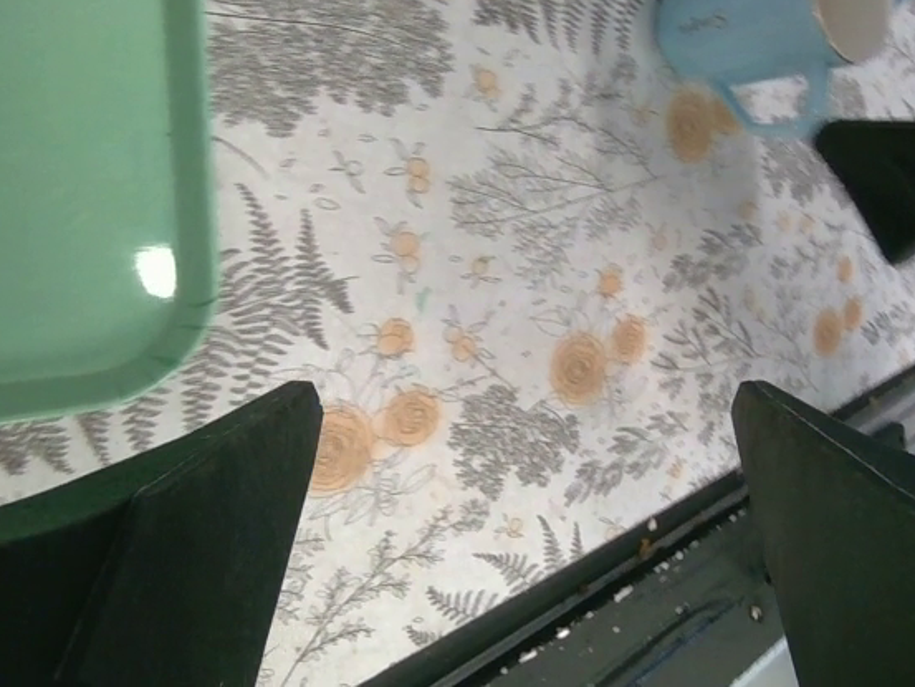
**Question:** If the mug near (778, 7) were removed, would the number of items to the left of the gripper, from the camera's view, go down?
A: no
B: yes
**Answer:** A

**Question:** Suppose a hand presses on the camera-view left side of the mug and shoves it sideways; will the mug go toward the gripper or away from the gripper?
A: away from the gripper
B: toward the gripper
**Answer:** A

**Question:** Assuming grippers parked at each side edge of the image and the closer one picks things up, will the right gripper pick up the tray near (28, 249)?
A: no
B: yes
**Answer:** A

